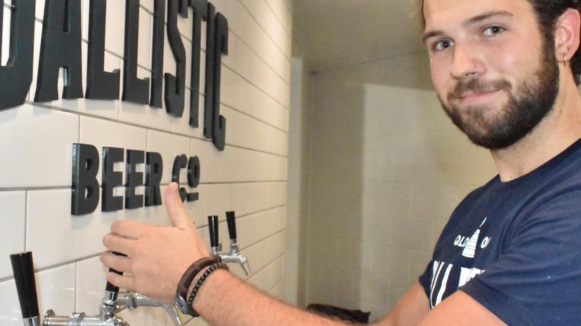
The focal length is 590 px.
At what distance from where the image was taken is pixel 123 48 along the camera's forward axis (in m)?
1.19

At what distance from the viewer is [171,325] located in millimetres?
1496

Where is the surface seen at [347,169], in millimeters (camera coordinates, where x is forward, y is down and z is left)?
(5298, 58, -515)

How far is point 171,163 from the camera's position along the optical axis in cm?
146

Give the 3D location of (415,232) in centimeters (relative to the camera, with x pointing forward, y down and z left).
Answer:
(483, 58, -103)

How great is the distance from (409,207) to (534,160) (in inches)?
151

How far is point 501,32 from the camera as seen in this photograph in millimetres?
1117

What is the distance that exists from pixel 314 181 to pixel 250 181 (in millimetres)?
3223

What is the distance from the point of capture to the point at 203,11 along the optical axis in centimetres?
164

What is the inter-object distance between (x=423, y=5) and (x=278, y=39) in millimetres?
1582

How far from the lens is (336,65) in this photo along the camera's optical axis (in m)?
5.41

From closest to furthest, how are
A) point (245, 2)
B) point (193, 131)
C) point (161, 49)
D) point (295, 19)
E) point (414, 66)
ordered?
1. point (161, 49)
2. point (193, 131)
3. point (245, 2)
4. point (295, 19)
5. point (414, 66)

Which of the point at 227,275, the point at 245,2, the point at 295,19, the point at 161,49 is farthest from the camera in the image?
the point at 295,19

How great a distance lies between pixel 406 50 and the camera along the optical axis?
486cm

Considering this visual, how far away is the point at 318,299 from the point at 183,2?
4.30 m

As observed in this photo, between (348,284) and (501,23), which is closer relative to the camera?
(501,23)

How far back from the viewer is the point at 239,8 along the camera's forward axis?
213cm

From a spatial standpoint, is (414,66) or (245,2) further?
(414,66)

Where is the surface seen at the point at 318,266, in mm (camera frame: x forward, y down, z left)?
(5444, 965, -262)

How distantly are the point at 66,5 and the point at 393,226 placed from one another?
4.29 m

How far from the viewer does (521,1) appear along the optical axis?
44.6 inches

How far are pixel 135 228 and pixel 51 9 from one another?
0.38 meters

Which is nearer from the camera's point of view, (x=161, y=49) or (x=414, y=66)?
(x=161, y=49)
